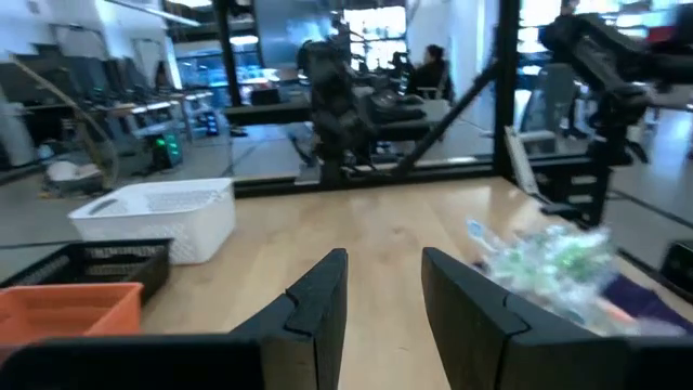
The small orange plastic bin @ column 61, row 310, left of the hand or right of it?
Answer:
left
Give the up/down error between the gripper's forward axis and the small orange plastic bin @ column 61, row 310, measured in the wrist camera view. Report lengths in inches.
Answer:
down: 7 inches
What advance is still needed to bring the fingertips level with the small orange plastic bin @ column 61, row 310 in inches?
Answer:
8 inches
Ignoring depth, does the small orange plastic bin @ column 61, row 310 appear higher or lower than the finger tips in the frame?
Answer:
lower
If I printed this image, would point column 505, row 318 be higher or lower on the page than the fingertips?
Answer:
lower
